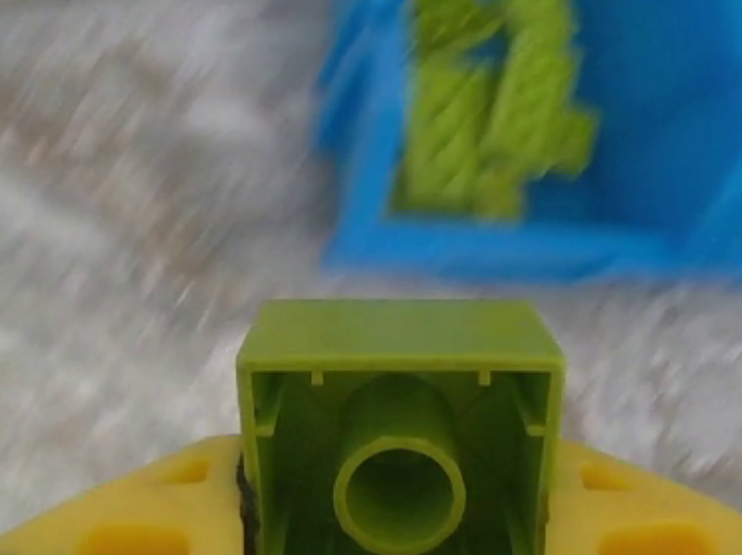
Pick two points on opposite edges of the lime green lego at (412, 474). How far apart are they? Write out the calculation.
Physical span ≈ 2.9 cm
Opposite edges: (245, 474), (548, 474)
Apparent span = 548 - 245 = 303 px
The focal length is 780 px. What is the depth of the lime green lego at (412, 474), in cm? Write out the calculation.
Depth = focal length * physical span / apparent span = 780 * 2.9 / 303 = 7.5 cm
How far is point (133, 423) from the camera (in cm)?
29.1
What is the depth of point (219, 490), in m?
0.076
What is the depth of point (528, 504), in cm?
7.5
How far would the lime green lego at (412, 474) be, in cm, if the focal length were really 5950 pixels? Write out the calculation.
Depth = focal length * physical span / apparent span = 5950 * 2.9 / 303 = 56.9 cm
